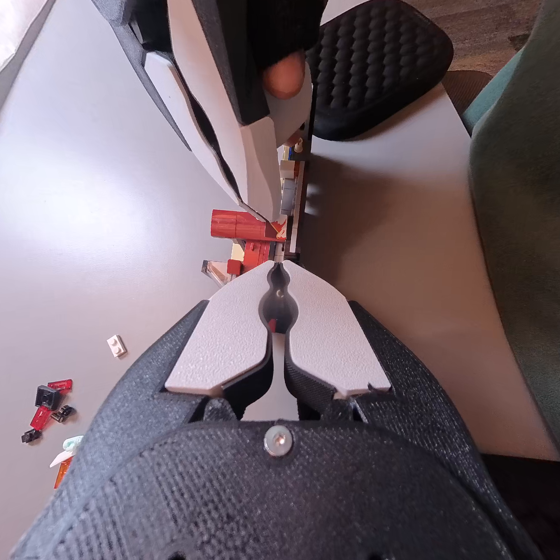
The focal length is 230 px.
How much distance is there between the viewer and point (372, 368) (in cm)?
6.9

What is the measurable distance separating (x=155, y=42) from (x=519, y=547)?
0.19m

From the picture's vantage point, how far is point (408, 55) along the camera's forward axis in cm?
23.6

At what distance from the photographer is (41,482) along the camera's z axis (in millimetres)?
171

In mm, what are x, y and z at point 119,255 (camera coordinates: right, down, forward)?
(-146, -22, 214)

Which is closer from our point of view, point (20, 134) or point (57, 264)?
point (57, 264)

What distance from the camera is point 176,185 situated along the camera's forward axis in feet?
0.76

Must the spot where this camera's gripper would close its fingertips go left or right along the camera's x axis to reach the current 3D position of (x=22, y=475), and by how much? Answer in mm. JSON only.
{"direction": "left", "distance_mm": 189}

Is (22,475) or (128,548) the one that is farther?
(22,475)

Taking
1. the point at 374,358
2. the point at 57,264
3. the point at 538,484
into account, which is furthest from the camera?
the point at 57,264

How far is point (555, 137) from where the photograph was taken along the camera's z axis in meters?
0.15

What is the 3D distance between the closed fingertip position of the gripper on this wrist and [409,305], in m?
0.12

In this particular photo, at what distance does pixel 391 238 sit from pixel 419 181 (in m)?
0.07

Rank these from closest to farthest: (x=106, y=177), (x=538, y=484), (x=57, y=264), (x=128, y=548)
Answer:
(x=128, y=548) < (x=538, y=484) < (x=57, y=264) < (x=106, y=177)

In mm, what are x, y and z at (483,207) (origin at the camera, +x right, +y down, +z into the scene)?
(174, -62, 201)

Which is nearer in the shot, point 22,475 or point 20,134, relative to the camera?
point 22,475

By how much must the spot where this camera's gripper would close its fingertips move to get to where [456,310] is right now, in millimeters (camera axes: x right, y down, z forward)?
(146, 34, 50)

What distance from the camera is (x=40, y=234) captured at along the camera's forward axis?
22.1 cm

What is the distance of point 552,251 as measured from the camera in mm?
153

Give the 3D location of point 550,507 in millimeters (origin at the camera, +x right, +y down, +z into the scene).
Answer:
(166, 140, 144)

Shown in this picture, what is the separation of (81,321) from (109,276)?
43 mm

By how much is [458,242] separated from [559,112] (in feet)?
0.32

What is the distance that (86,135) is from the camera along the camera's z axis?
0.25 m

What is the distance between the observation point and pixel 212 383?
0.213ft

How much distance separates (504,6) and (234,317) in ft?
7.58

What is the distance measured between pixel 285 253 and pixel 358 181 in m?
0.13

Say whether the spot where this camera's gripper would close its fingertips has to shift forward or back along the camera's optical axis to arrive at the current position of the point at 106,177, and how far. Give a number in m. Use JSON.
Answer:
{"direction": "forward", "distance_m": 0.091}
